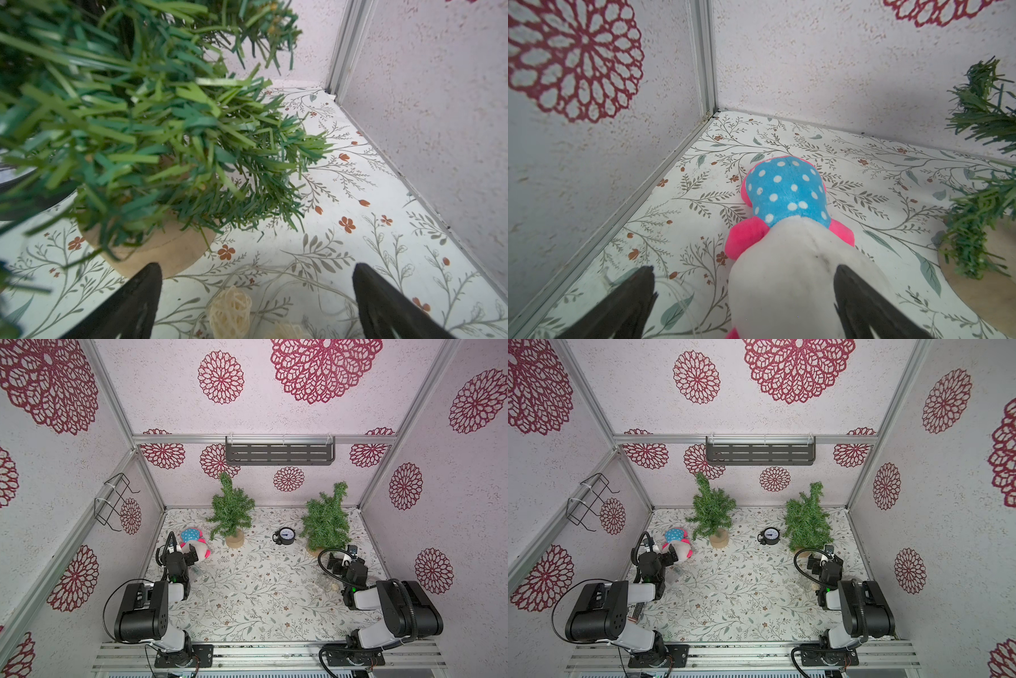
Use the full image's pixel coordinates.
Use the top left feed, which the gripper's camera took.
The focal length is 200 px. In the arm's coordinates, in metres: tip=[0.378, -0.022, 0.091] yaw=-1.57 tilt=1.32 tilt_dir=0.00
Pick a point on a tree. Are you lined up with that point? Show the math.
Tree: pixel (148, 127)
Going straight down, the gripper lands at: (256, 323)
Error right in the picture ≈ -0.045 m
Error up in the picture ≈ 0.026 m
Picture right, in the arm's axes = (cos(yaw), sin(yaw)) = (cos(-1.57), sin(-1.57)) = (0.001, -1.000)
Picture up, in the arm's axes = (-sin(yaw), cos(yaw)) = (1.000, 0.001)
Move = error right × picture right + error up × picture up = -0.045 × (0.001, -1.000) + 0.026 × (1.000, 0.001) = (0.026, 0.045) m
Target = tip + move = (0.378, -0.022) + (0.026, 0.045) = (0.404, 0.023) m
Distance to move = √(0.026² + 0.045²) = 0.052 m
Lined up (within 0.02 m)? 0.052 ≥ 0.02, so no
